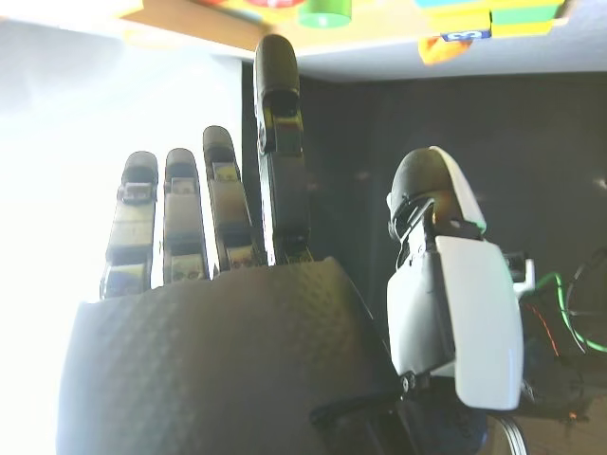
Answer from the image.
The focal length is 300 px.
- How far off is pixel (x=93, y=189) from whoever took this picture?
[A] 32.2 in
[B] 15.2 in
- B
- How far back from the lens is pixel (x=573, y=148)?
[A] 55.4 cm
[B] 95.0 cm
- A
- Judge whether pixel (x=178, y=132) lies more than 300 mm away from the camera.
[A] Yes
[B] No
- A
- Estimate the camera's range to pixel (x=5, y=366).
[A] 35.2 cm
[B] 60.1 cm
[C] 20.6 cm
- A
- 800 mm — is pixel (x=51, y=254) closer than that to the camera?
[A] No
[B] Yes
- B
